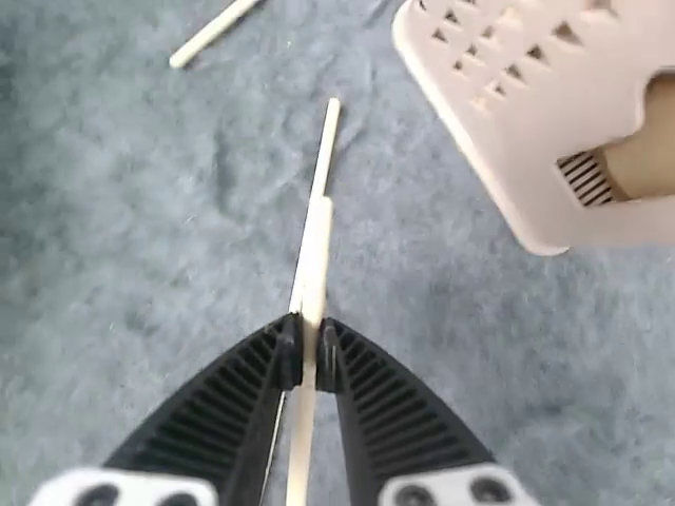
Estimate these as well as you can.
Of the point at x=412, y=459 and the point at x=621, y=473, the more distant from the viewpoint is the point at x=621, y=473.
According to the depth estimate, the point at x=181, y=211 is 216mm from the camera.
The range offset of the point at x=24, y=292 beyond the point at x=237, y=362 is 99mm.
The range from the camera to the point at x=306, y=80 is 226mm.
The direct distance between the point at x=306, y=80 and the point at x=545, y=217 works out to 128mm.
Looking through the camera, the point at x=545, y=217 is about 215mm away.
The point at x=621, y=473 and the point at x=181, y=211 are 251mm apart.
